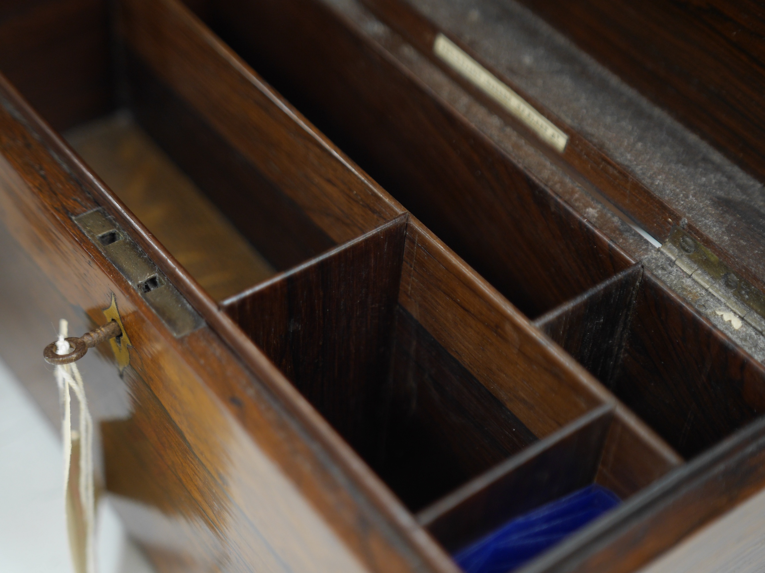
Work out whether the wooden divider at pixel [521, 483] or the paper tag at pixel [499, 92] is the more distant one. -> the paper tag
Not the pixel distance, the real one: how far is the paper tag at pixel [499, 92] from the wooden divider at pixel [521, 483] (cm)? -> about 14.4 cm
